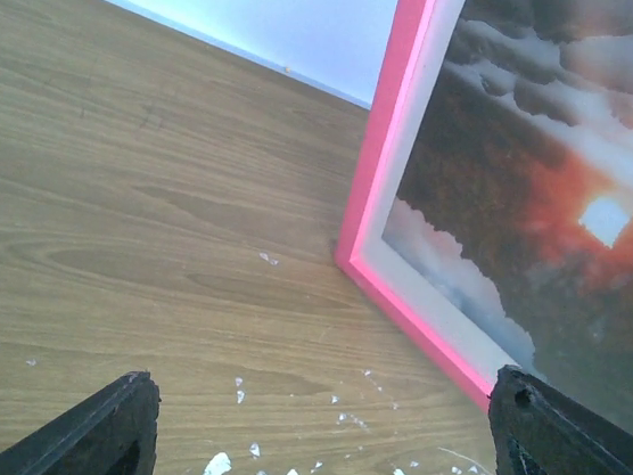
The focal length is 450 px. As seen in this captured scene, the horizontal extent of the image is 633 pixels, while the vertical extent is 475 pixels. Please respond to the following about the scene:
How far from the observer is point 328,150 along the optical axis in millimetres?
522

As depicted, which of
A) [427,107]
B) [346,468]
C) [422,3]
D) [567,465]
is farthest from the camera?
[346,468]

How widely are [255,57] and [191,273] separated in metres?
0.30

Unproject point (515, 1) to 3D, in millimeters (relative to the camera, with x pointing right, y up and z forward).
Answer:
(112, 132, 247)

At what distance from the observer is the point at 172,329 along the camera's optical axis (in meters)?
0.33

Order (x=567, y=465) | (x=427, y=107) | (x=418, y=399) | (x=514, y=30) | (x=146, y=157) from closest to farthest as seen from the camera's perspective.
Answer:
1. (x=567, y=465)
2. (x=514, y=30)
3. (x=427, y=107)
4. (x=146, y=157)
5. (x=418, y=399)

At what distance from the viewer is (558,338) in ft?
0.96

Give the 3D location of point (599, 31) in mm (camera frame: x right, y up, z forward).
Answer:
(144, 105, 224)

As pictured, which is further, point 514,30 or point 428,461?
point 428,461

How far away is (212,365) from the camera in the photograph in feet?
1.09

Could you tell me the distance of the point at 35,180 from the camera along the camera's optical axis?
0.33 m

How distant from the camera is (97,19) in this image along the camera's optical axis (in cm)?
43.0

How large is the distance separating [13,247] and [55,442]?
11.30 inches

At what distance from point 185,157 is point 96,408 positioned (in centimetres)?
35.7

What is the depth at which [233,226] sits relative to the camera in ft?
1.32

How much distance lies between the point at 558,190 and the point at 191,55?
0.39 metres

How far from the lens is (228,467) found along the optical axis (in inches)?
12.03

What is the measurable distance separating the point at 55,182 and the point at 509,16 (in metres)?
0.33

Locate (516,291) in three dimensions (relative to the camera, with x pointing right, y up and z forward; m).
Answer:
(0.139, -0.037, 0.307)

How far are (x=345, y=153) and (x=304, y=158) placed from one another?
66mm

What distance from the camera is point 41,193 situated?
0.33m

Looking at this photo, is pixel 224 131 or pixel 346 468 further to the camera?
pixel 224 131

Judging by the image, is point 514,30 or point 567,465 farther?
point 514,30
